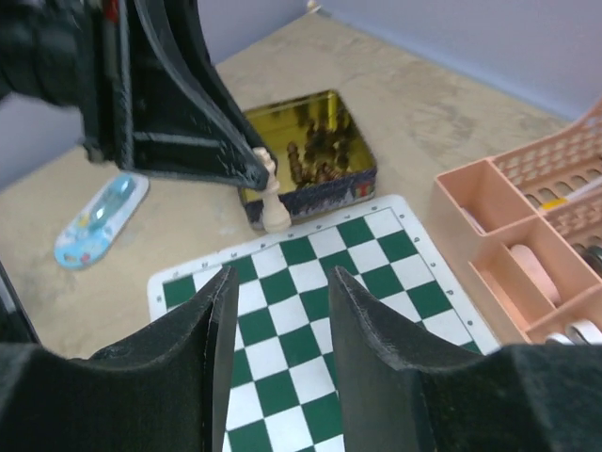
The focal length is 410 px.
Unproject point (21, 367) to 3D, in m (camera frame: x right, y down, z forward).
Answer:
(-0.023, 0.012, 0.032)

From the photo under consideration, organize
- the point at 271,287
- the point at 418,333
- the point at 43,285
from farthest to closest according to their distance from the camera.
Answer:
the point at 43,285 → the point at 271,287 → the point at 418,333

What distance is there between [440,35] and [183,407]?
743 mm

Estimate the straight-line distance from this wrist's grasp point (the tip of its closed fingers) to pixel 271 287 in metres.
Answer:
0.322

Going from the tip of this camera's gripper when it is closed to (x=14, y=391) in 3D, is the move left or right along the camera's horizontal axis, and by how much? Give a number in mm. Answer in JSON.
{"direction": "left", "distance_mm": 16}

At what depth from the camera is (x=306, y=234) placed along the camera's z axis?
1.660 feet

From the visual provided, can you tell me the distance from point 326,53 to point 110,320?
56.9cm

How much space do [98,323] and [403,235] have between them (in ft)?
1.219

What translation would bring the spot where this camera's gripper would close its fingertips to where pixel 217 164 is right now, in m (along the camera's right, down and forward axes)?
(-0.042, -0.053, 0.088)

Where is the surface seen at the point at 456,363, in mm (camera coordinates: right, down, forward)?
(25, 22, 66)

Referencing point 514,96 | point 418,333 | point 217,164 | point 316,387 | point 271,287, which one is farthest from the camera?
point 514,96

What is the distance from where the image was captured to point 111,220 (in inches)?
21.54

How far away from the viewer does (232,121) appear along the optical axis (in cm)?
24.5

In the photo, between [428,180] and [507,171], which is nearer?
[507,171]

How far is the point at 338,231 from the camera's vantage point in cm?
50.4

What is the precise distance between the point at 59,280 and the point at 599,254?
0.609m

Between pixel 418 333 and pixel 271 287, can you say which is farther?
pixel 271 287

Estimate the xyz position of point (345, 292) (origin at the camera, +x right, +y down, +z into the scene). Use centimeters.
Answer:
(1.2, 1.8, 11.4)

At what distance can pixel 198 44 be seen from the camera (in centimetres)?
23.4

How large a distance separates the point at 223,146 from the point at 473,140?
45.0 centimetres

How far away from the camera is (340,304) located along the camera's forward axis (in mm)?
112

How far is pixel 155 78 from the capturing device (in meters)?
0.217

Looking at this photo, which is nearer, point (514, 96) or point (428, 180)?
point (428, 180)

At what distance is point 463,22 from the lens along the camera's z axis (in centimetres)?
63.5

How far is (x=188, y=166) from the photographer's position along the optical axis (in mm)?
239

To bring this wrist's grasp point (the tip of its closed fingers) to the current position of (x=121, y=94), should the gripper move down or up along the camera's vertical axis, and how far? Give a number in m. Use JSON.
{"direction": "up", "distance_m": 0.086}

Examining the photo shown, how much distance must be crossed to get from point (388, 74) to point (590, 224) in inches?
14.82
